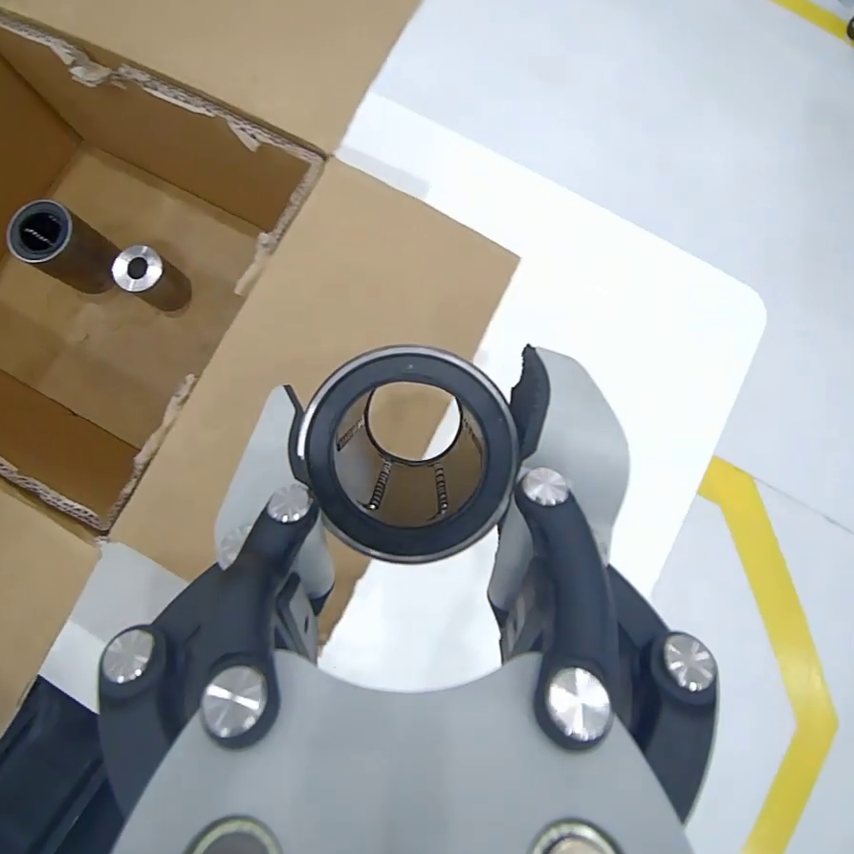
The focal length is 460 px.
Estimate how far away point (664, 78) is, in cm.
118.7
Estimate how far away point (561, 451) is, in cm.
9.3
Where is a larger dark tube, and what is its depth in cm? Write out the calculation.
Location: (45, 236)
Opposite edges: (50, 274), (79, 218)
Span in the image = sqrt((79 - 50)^2 + (274 - 218)^2) = 63 px
Real span: about 4.8 cm
Distance from the camera = focal length * real span / span in the image = 460 * 4.8 / 63 = 35.0 cm
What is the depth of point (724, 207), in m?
1.113
